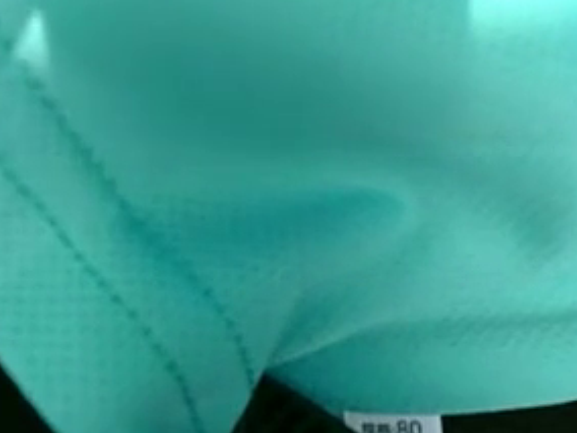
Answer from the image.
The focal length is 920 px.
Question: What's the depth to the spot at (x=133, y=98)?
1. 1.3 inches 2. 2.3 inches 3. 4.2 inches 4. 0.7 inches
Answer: 3

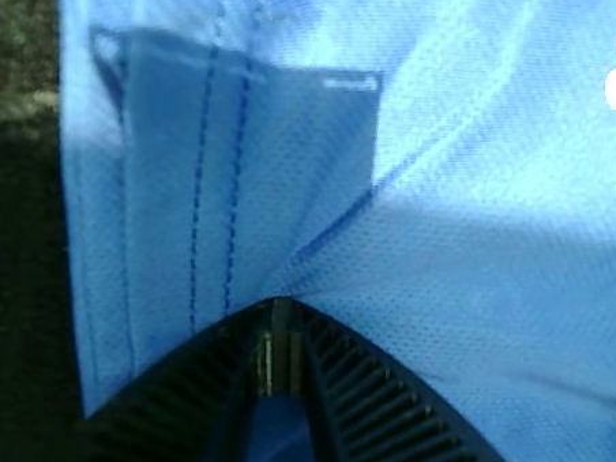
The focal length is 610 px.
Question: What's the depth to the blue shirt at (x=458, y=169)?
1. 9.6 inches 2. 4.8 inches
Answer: 2

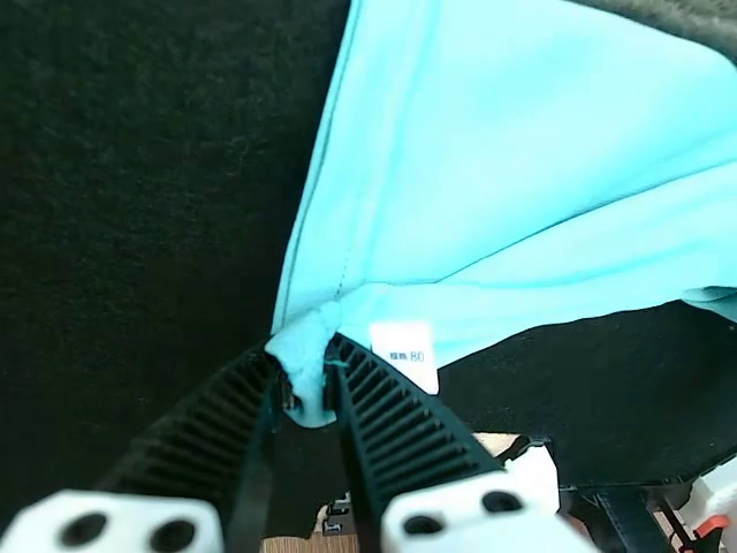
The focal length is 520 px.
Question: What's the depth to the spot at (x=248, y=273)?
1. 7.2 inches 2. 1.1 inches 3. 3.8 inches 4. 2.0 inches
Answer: 1

